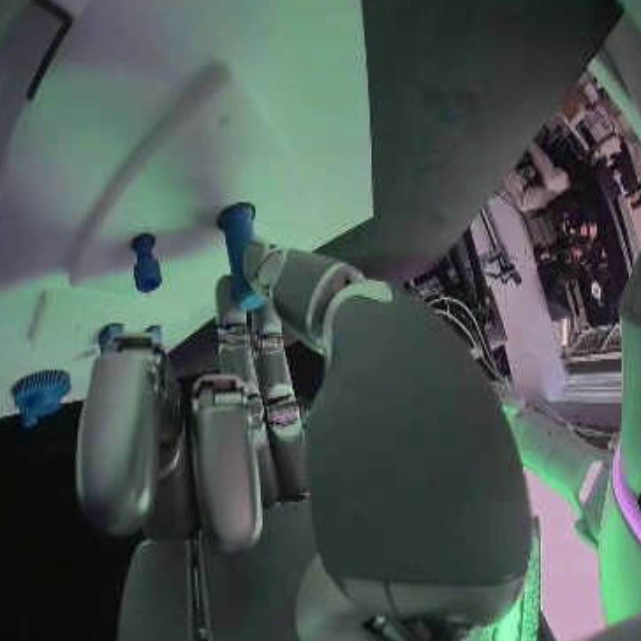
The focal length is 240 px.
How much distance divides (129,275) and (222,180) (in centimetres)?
7.0

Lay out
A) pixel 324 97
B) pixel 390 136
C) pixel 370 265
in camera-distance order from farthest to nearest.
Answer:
pixel 370 265
pixel 390 136
pixel 324 97

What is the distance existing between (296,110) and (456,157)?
161mm

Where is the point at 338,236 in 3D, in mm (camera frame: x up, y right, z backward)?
(65, 18, -226)

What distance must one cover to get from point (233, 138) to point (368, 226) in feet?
0.567

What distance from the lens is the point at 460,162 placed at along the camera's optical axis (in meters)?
0.185

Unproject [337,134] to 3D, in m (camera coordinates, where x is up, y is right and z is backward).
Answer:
(0.080, 0.009, -0.114)

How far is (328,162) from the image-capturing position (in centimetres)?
13.0

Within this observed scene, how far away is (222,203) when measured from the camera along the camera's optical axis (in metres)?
0.111

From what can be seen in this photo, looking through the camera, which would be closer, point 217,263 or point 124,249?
point 124,249

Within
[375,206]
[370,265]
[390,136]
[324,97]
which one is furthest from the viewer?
[370,265]

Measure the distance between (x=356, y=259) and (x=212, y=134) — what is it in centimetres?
24.3

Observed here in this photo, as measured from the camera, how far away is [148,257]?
0.094 m

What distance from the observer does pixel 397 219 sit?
0.247 metres

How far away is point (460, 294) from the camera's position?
0.566m

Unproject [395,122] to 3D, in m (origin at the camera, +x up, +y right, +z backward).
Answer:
(0.097, 0.044, -0.123)

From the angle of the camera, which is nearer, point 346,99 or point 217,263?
point 346,99

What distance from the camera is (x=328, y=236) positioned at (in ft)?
0.696

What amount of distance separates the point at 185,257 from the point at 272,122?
0.081m

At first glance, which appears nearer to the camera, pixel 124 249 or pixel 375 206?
pixel 124 249

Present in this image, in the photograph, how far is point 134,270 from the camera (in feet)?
0.302

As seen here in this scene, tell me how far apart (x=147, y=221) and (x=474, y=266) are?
26.15 inches

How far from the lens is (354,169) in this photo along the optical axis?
14.6 centimetres
